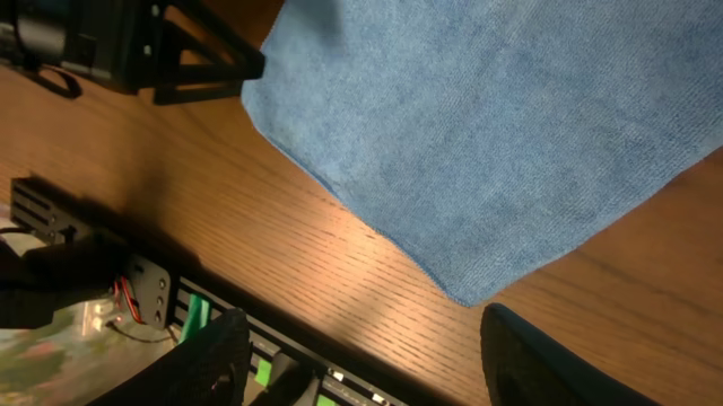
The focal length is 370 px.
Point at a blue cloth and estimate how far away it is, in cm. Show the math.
Pixel: (490, 118)
Endpoints: (284, 152), (710, 152)
Span in pixels = 710 - 284 = 426 px
Actual span ≈ 27.6 cm
Depth = focal length * actual span / span in pixels = 370 * 27.6 / 426 = 24.0 cm
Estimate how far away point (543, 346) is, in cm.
6.8
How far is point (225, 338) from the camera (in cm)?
7.9
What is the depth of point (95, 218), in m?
0.422
